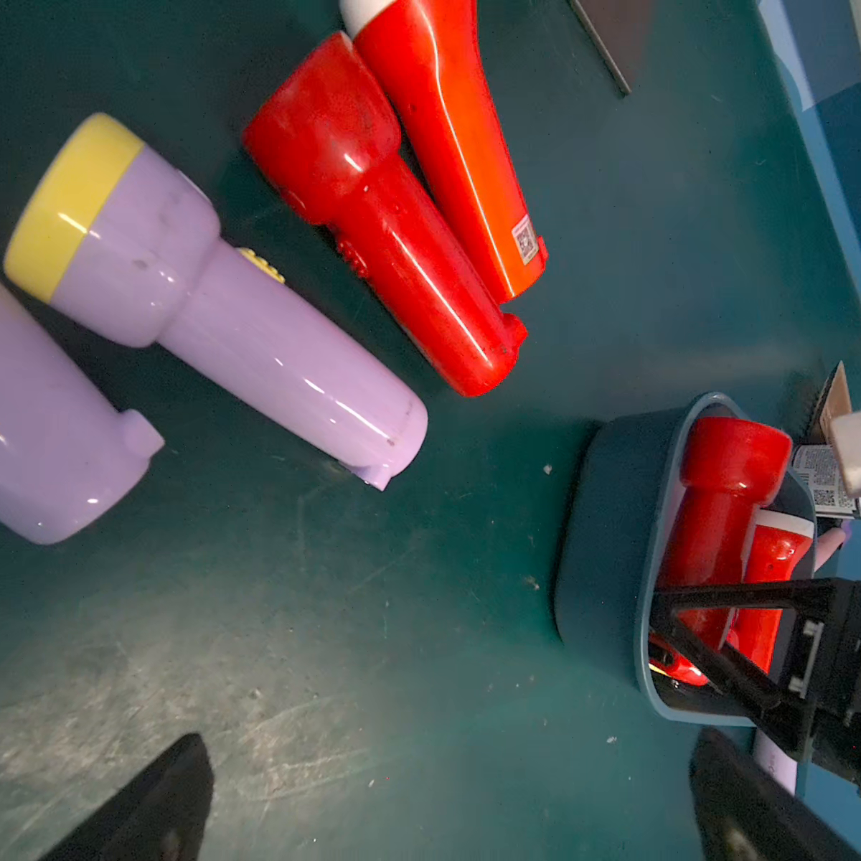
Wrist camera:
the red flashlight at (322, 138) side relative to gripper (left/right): left
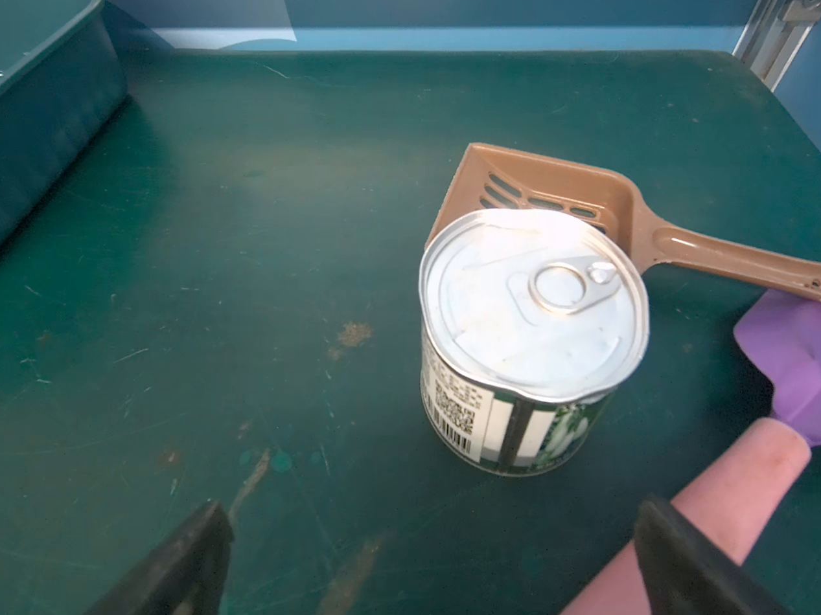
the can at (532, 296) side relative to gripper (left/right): right
